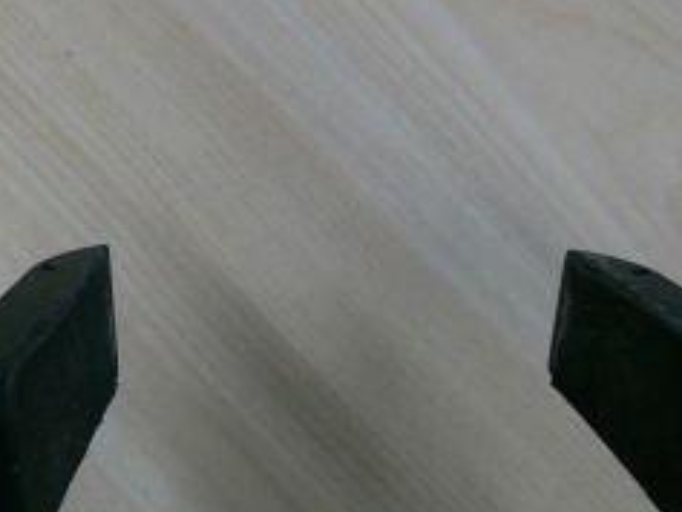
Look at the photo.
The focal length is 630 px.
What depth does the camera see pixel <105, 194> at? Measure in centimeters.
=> about 13.3 centimeters
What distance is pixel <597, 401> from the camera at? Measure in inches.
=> about 3.6 inches
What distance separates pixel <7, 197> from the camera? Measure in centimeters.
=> about 12.9 centimeters
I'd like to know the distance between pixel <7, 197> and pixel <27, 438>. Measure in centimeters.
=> about 8.1 centimeters
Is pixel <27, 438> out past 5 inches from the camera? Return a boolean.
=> false
